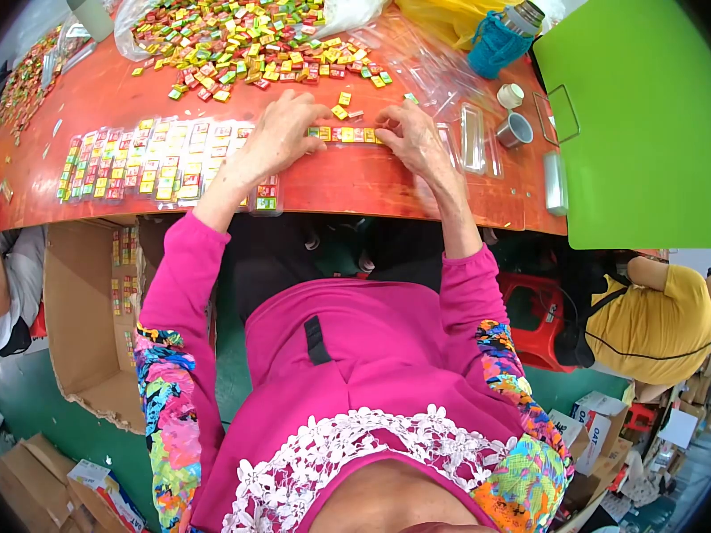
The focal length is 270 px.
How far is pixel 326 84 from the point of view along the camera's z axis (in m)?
0.37

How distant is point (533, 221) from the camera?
0.44 meters

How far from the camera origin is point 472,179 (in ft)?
1.38

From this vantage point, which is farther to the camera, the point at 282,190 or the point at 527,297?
the point at 527,297

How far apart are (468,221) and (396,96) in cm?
25.7

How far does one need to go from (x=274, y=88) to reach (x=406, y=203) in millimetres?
287

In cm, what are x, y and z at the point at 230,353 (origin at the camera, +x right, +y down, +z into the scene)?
(-47.7, 33.3, 92.7)

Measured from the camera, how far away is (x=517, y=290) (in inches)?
43.51

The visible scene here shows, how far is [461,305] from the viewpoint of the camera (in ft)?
1.20

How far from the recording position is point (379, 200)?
0.39 metres

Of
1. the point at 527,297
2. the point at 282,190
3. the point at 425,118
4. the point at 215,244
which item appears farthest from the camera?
the point at 527,297

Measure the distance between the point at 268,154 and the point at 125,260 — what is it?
29.99 inches

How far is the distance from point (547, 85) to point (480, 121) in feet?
1.08

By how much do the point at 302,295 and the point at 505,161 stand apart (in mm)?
445

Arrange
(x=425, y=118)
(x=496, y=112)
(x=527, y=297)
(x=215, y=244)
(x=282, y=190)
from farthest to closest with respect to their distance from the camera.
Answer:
(x=527, y=297) → (x=496, y=112) → (x=282, y=190) → (x=425, y=118) → (x=215, y=244)

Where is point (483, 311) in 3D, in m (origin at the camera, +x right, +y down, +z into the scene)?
(0.178, 0.062, 0.349)

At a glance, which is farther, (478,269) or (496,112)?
(496,112)

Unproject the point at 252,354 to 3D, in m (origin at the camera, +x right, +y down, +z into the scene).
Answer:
(-0.187, 0.160, 0.455)

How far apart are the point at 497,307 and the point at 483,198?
190 mm

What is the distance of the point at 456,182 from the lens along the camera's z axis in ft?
1.04

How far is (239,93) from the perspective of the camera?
0.35m

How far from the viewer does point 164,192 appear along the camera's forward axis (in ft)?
1.03

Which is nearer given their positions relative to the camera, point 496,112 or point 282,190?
point 282,190
